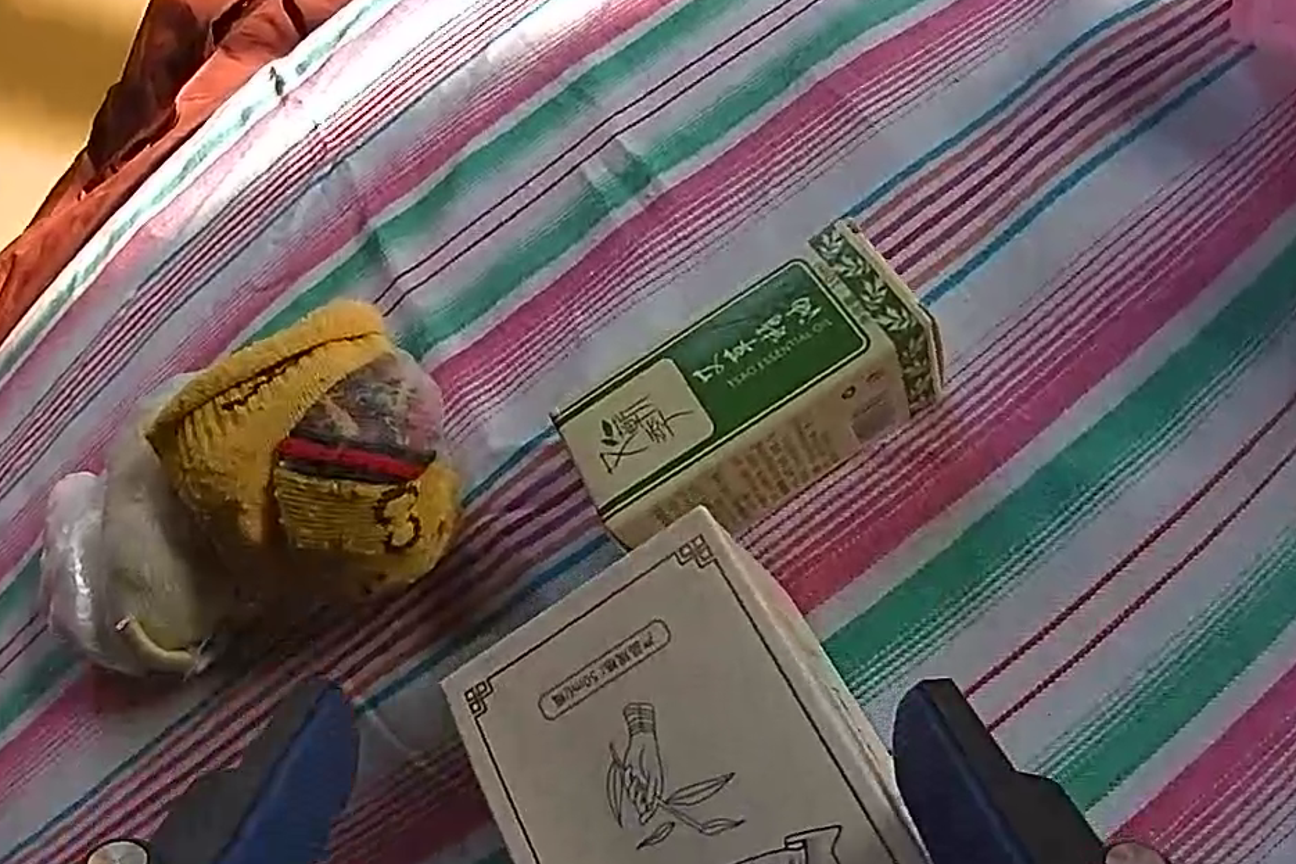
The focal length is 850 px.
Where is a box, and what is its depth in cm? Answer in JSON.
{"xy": [822, 352], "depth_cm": 15.0}
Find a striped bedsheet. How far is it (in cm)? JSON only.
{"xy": [1284, 527], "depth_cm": 12.8}
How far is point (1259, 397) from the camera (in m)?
0.14
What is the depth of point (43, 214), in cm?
46.2
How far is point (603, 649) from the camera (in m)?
0.12
